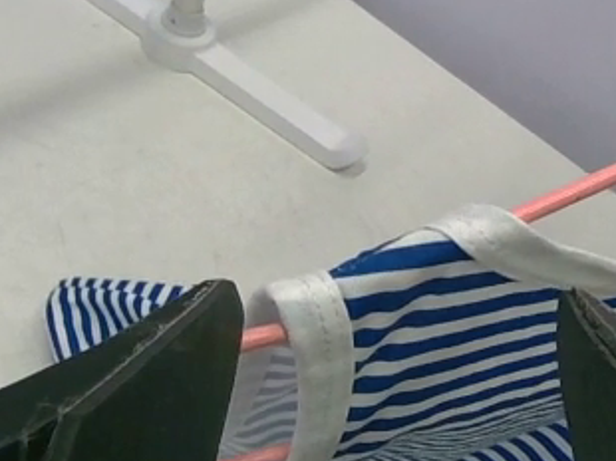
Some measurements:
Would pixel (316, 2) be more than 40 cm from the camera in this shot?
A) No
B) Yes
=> B)
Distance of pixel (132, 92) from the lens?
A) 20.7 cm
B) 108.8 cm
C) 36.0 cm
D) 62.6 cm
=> D)
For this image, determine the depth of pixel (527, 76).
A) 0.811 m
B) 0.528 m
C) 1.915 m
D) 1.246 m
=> A)
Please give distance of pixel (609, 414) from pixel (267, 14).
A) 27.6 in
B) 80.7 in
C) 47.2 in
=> A)
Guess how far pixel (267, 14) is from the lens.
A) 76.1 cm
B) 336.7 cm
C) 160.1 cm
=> A)
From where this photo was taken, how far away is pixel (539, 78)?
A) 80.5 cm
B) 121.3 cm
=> A)
